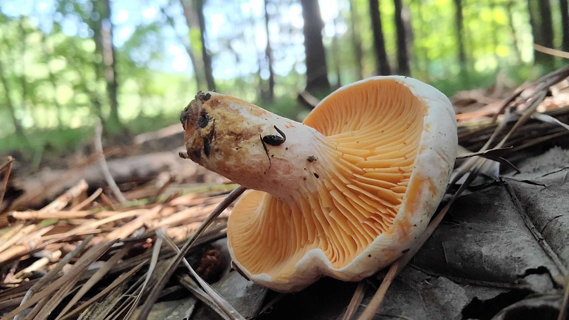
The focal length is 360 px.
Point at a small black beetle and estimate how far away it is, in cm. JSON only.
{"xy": [272, 141], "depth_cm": 10.7}
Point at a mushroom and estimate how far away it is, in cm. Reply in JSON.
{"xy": [328, 176], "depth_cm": 11.3}
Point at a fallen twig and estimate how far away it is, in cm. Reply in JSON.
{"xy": [105, 166], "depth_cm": 24.2}
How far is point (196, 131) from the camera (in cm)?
11.0
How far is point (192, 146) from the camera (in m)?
0.110
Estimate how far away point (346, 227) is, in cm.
10.5
